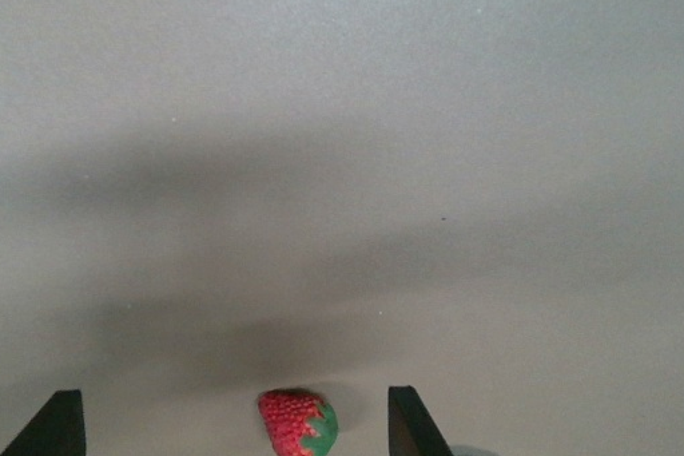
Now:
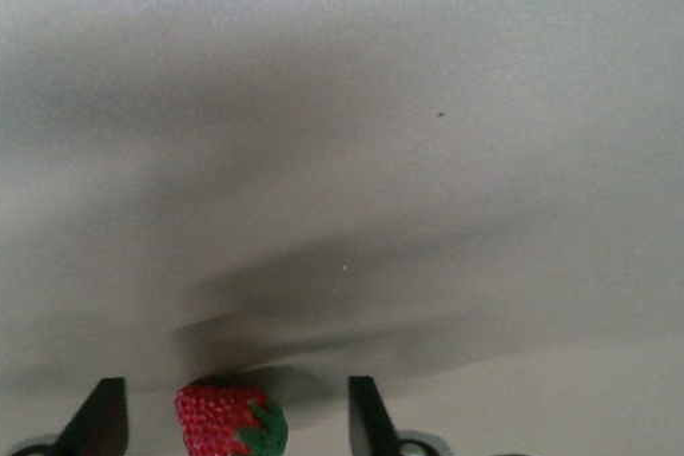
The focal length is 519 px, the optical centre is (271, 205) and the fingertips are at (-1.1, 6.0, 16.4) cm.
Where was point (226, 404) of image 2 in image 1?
[298, 403]
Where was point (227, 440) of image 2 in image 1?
[299, 427]
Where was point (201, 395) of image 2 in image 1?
[279, 397]
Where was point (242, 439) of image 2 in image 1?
[310, 426]
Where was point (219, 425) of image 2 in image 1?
[294, 416]
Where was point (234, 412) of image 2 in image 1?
[304, 408]
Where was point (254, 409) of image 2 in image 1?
[317, 407]
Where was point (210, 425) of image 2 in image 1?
[287, 416]
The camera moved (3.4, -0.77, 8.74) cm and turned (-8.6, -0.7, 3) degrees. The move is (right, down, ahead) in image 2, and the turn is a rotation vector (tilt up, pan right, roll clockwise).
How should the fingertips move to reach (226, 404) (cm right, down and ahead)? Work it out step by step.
Match in image 1: (298, 403)
Lens distortion: small
With the camera's turn undone = (298, 403) rotated by (8.6, 0.7, -3) degrees = (311, 316)
Shift in y = 316 - 404 = -88 px
Pixels from centre = 316 - 205 = 111 px
Depth = (focal length * move down - pixels from centre * move ahead) / shift = (519 * (-0.77) - 111 * 8.74) / (-88) = (-399.63 - 970.14) / (-88) = -1369.77 / (-88) = 15.6 cm
Right of the camera = (x - centre x) * depth / focal length = (226 - 271) * 15.6 / 519 = -1.4 cm
Down from the camera = (y - centre y) * depth / focal length = (404 - 205) * 15.6 / 519 = 6.0 cm
Offset = (right, down, depth) - fingertips = (-1.4, 6.0, 15.6) - (-1.1, 6.0, 16.4) = (-0.3, 0.0, -0.8) cm
Would closing now pinch that exact spot? yes
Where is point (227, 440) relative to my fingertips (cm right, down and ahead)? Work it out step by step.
Match in image 1: (299, 427)
Lens distortion: small
With the camera's turn undone = (299, 427) rotated by (8.6, 0.7, -3) degrees = (313, 338)
Shift in y = 338 - 440 = -102 px
Pixels from centre = 338 - 205 = 133 px
Depth = (focal length * move down - pixels from centre * move ahead) / shift = (519 * (-0.77) - 133 * 8.74) / (-102) = (-399.63 - 1162.42) / (-102) = -1562.05 / (-102) = 15.3 cm
Right of the camera = (x - centre x) * depth / focal length = (227 - 271) * 15.3 / 519 = -1.3 cm
Down from the camera = (y - centre y) * depth / focal length = (440 - 205) * 15.3 / 519 = 6.9 cm
Offset = (right, down, depth) - fingertips = (-1.3, 6.9, 15.3) - (-1.1, 6.0, 16.4) = (-0.2, 0.9, -1.1) cm
Would closing now pinch that exact spot? yes
